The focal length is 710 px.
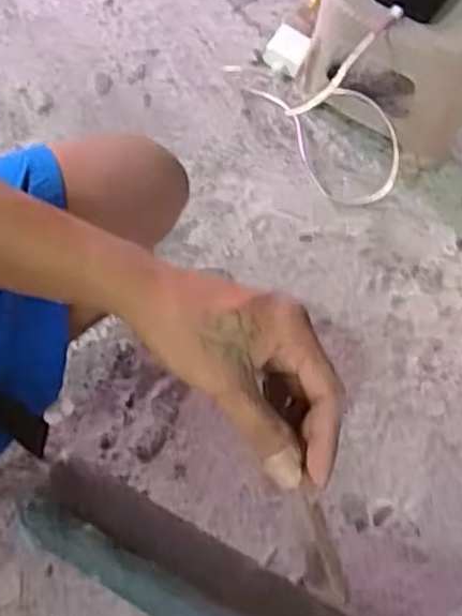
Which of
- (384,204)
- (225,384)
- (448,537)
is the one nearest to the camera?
(225,384)

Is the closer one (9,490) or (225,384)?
(225,384)

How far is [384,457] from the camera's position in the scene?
777 millimetres

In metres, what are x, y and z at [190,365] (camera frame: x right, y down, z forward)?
(-0.022, 0.027, 0.406)

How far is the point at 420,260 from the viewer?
2.796ft

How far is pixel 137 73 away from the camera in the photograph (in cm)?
95.4

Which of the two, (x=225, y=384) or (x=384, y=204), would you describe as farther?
(x=384, y=204)

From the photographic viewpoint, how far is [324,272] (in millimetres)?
847

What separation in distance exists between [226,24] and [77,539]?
0.792 meters

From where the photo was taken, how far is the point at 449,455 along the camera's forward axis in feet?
2.558

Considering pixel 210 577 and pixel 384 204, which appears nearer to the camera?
pixel 210 577

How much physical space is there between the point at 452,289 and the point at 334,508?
0.273 metres

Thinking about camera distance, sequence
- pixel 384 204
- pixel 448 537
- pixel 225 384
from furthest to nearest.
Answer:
pixel 384 204 → pixel 448 537 → pixel 225 384

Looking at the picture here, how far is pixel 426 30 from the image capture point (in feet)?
2.507

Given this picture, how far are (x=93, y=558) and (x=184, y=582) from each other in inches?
2.00

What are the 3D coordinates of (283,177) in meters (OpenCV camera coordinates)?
(0.067, -0.169, 0.894)

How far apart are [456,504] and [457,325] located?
18.3 centimetres

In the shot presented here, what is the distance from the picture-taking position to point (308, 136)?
0.920 meters

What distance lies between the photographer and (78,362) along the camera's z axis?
2.653 feet

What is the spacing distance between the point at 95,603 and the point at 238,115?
1.858ft

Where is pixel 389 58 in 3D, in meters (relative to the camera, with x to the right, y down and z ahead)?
(0.186, -0.291, 0.788)

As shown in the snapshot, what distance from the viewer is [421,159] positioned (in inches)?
35.21

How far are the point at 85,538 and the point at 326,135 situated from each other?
0.635 metres
